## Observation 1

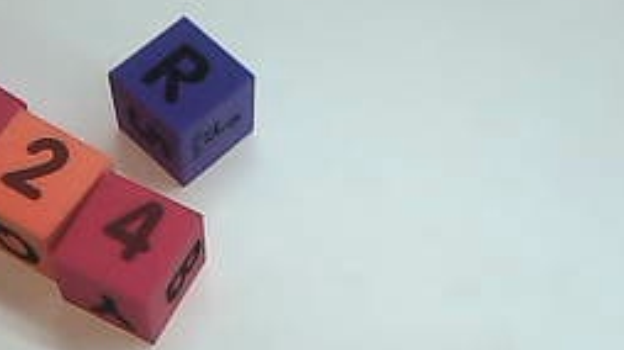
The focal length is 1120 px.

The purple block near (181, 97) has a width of 0.067 m.
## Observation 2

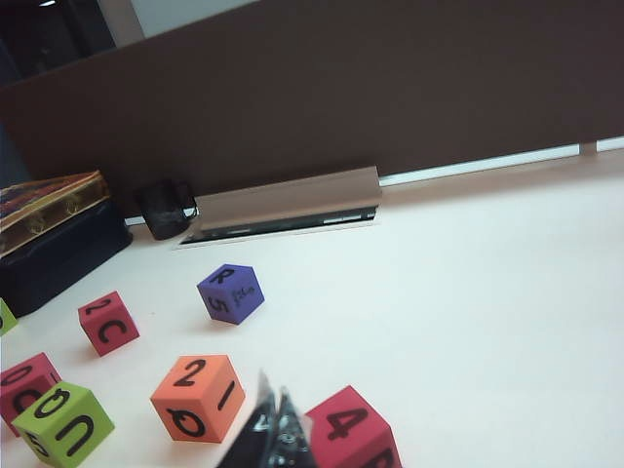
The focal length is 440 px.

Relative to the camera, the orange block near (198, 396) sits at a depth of 0.358 m.
